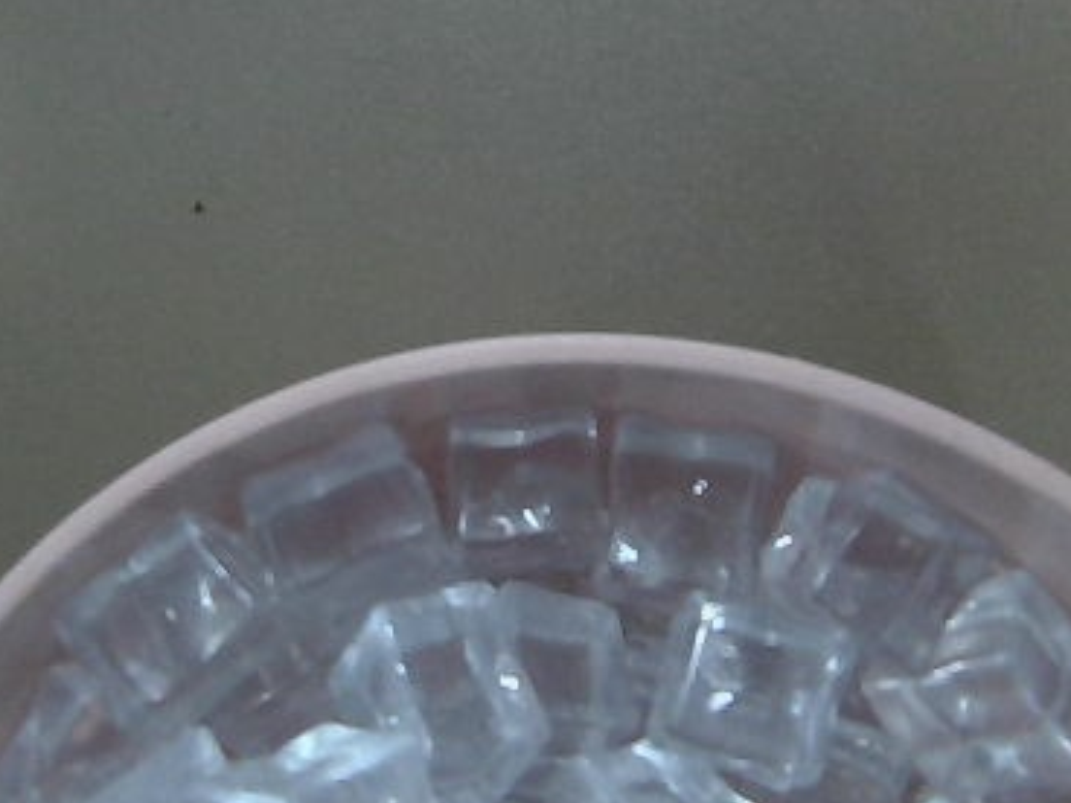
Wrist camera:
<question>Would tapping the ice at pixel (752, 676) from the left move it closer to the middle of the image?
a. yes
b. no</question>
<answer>b</answer>
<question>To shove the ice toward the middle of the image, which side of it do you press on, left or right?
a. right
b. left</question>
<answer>a</answer>
